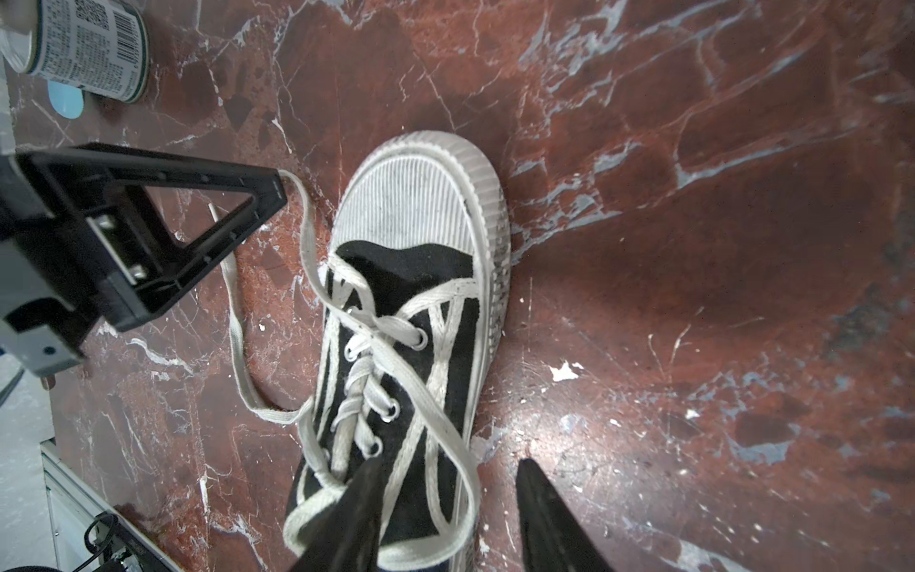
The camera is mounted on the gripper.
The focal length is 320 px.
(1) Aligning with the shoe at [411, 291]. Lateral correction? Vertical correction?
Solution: Shift it 1.4 cm to the left and 2.2 cm up.
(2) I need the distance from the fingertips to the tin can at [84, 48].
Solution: About 37.6 cm from the tin can at [84, 48].
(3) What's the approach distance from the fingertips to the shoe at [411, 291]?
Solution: Close to 6.5 cm.
